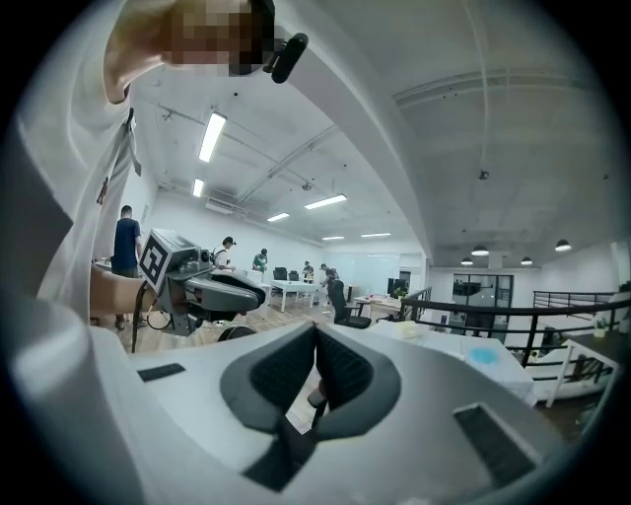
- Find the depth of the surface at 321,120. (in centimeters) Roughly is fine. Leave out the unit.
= 223
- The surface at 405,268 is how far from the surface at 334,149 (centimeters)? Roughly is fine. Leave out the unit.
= 623
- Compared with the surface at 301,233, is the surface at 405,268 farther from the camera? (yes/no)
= no
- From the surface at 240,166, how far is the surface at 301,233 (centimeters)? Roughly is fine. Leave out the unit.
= 491
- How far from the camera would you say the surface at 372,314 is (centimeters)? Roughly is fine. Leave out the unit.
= 493
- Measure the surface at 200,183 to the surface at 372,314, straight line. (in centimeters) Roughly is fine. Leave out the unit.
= 690
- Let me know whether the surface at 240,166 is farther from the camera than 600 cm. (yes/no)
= no
